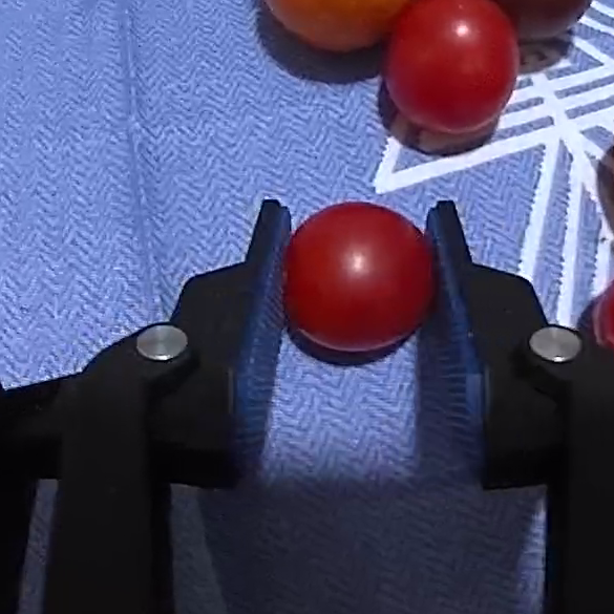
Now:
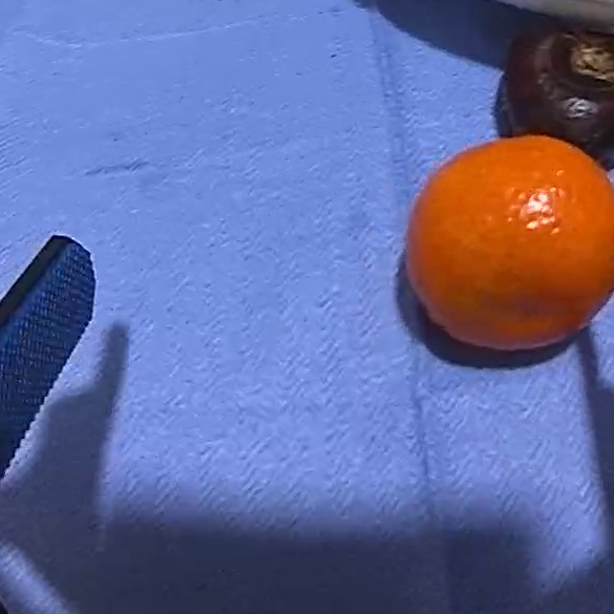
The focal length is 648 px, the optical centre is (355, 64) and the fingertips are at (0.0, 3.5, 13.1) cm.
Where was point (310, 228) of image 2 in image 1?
[49, 14]
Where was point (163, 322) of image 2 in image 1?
out of view
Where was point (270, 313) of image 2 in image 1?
[10, 84]
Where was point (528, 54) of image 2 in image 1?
out of view
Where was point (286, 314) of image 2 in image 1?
[23, 83]
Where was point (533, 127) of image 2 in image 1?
out of view
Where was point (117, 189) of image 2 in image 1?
out of view
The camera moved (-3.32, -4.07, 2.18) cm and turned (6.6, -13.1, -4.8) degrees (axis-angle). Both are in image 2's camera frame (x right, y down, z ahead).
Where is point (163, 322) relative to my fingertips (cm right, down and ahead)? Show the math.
Same point in image 1: out of view, so can't triangulate
Estimated depth ≈ 13.9 cm
Right of the camera ≈ -4.5 cm
Down from the camera ≈ 6.1 cm
From the fingertips = (right, down, depth) - fingertips = (-4.5, 6.1, 13.9) - (0.0, 3.5, 13.1) = (-4.5, 2.6, 0.8) cm
Is that point where the fingertips would close? no
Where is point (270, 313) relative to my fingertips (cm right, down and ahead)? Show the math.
Same point in image 1: (10, 84)
Lens distortion: too large to triangulate
Estimated depth ≈ 14.1 cm
Right of the camera ≈ -2.0 cm
Down from the camera ≈ 5.8 cm
From the fingertips = (right, down, depth) - fingertips = (-2.0, 5.8, 14.1) - (0.0, 3.5, 13.1) = (-2.0, 2.3, 1.0) cm
Is that point where the fingertips would close? no
